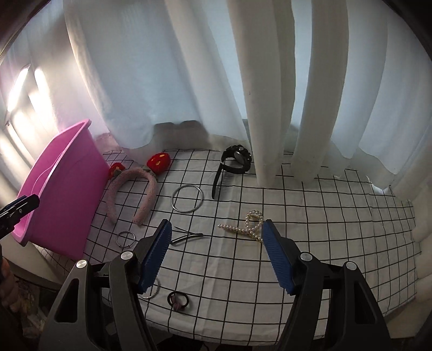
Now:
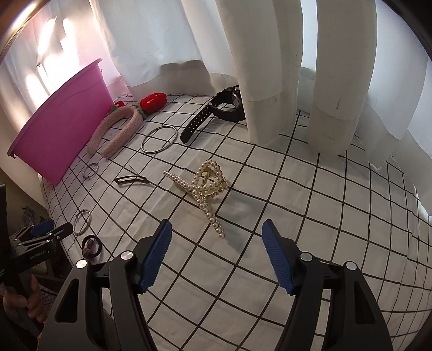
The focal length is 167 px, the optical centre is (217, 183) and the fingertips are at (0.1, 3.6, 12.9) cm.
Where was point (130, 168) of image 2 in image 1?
[176, 229]
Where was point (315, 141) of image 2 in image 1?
[299, 174]
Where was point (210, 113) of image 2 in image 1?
[221, 169]
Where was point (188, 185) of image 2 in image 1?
[244, 229]
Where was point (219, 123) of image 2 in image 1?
[231, 176]
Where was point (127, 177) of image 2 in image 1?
[181, 237]
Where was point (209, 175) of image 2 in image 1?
[254, 219]
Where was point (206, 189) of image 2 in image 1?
[257, 228]
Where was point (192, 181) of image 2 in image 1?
[246, 226]
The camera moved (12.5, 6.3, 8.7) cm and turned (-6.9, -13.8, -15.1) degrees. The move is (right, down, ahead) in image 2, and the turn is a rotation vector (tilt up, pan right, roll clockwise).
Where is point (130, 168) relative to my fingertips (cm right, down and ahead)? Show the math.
In image 1: (176, 229)
Lens distortion: too large to triangulate
Depth ≈ 25.1 cm
Right of the camera ≈ -14.6 cm
Down from the camera ≈ -2.4 cm
From the fingertips = (right, down, depth) - fingertips = (-14.6, -2.4, 25.1) - (0.1, 3.6, 12.9) = (-14.7, -6.0, 12.2) cm
Between the fingers? no
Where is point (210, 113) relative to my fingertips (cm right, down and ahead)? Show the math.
In image 1: (221, 169)
Lens distortion: small
Without the rotation = (221, 169) rotated by (6.9, 13.8, 15.1) degrees = (269, 155)
Parallax in x = 269 - 210 = 59 px
Pixels from centre = 269 - 217 = 52 px
Depth = (focal length × move right - pixels from centre × move ahead) / parallax = (167 × 12.5 - 52 × 8.7) / 59 = (2087.5 - 452.4) / 59 = 1635.1 / 59 = 27.7 cm
Right of the camera ≈ -1.3 cm
Down from the camera ≈ -12.4 cm
From the fingertips = (right, down, depth) - fingertips = (-1.3, -12.4, 27.7) - (0.1, 3.6, 12.9) = (-1.4, -16.0, 14.8) cm
Between the fingers? no
